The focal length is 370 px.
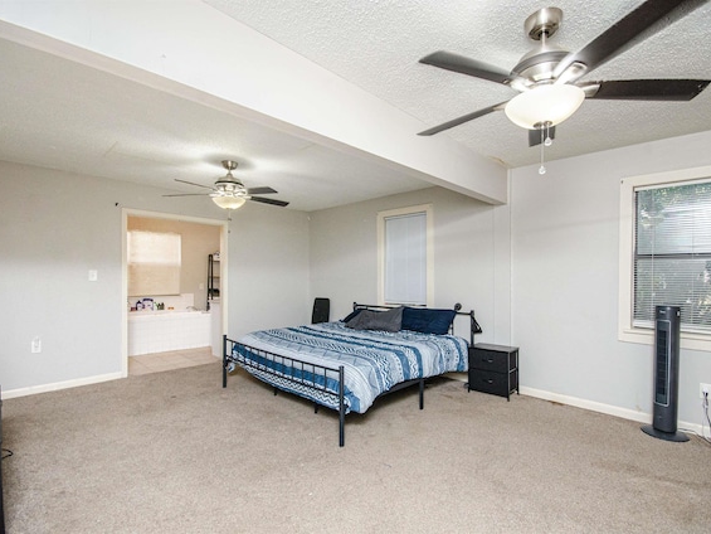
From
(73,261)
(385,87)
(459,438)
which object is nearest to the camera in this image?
(385,87)

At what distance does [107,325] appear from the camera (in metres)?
4.62

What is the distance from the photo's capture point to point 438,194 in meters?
4.84

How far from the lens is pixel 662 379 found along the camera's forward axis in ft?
9.55

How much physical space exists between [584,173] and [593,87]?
2.32 metres

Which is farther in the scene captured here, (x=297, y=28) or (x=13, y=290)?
(x=13, y=290)

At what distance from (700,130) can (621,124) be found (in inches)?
29.1

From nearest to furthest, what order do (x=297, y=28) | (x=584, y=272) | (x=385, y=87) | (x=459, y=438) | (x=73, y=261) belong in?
(x=297, y=28)
(x=385, y=87)
(x=459, y=438)
(x=584, y=272)
(x=73, y=261)

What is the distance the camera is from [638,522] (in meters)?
1.91

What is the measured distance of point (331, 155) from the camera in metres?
3.65

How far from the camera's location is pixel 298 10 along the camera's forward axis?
69.5 inches

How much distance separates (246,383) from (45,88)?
3273 mm

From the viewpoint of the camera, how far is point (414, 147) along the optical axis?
2861mm

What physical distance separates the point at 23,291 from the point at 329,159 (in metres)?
3.57

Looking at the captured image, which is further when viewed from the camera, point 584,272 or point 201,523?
point 584,272

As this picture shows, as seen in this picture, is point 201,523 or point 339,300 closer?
point 201,523

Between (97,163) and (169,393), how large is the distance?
2571mm

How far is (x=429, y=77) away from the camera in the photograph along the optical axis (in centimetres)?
229

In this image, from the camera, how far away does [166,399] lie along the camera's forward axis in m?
3.90

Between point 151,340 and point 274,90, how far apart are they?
559 centimetres

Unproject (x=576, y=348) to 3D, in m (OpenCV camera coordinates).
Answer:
(2.22, 0.81, 3.65)

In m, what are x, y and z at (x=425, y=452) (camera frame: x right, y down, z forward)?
(0.52, 1.35, 2.69)

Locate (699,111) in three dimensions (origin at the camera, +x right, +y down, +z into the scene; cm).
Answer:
(253, -114, 265)
